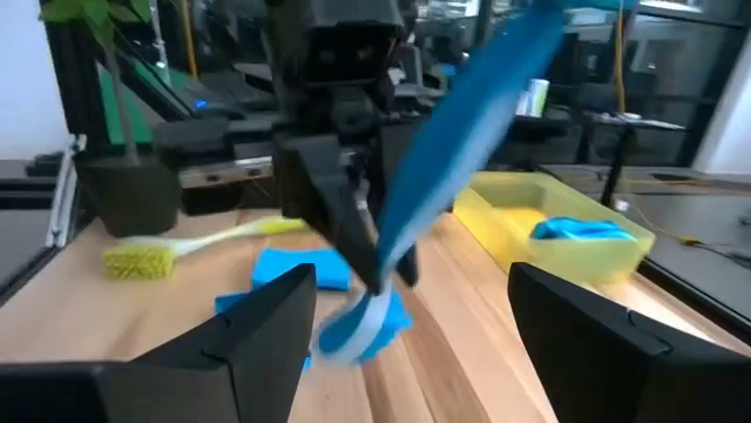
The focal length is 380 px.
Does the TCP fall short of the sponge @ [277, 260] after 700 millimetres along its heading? No.
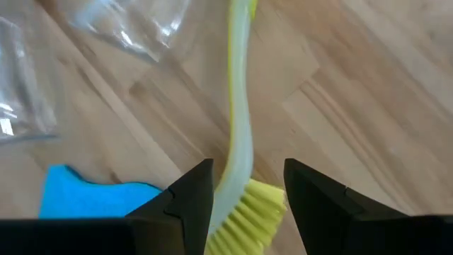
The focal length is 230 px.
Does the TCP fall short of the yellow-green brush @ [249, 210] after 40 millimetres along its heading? No.
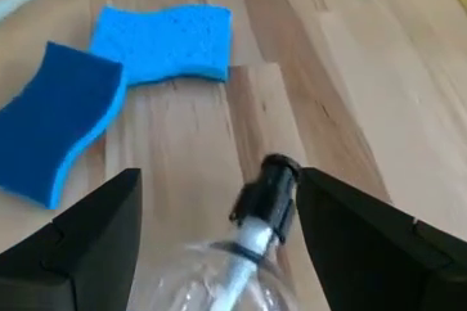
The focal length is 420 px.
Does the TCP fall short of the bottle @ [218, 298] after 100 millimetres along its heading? No.
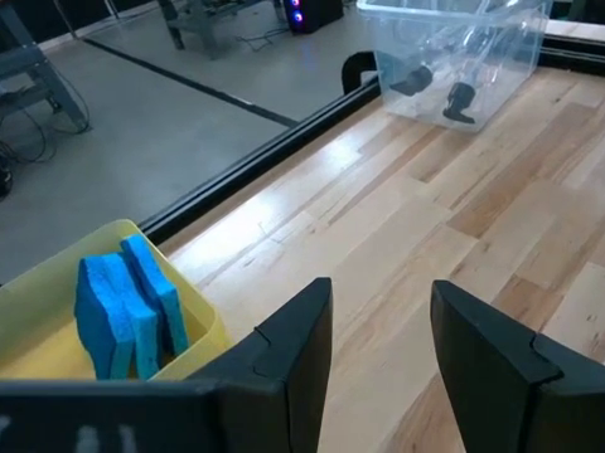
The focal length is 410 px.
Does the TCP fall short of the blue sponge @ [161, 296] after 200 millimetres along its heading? No.
